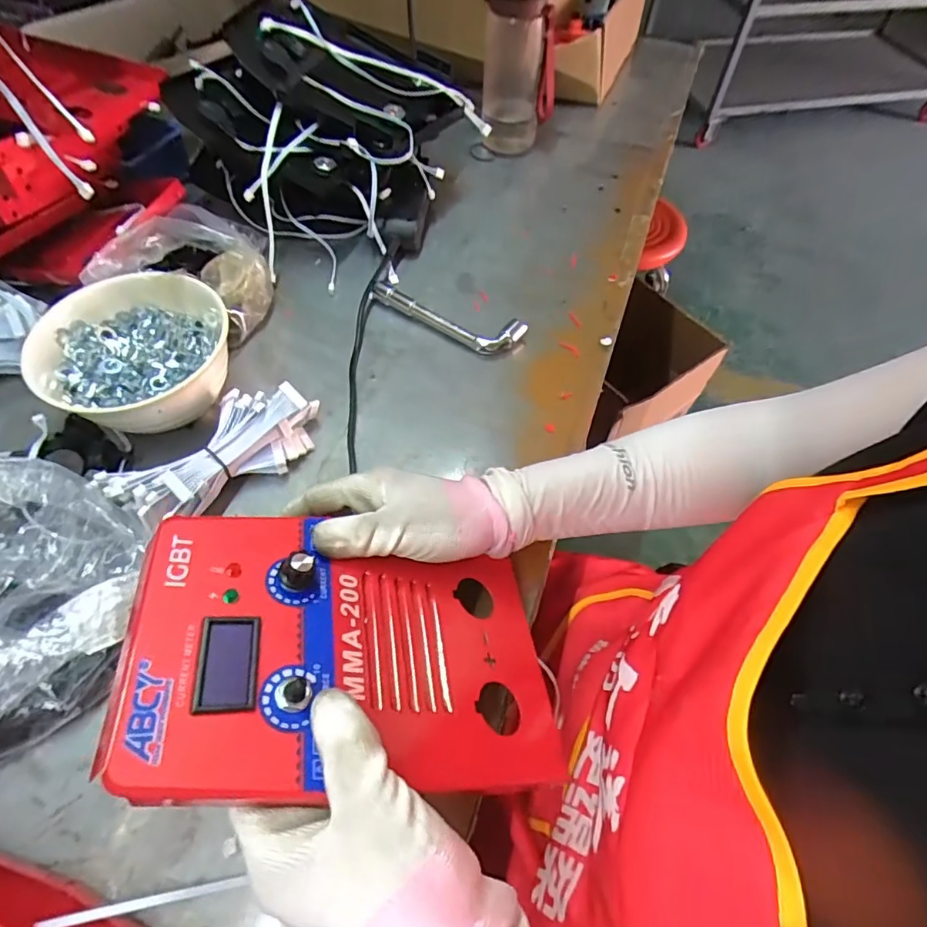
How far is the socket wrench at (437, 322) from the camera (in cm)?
53.0
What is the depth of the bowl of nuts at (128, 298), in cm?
45.8
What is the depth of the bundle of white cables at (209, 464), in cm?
42.2
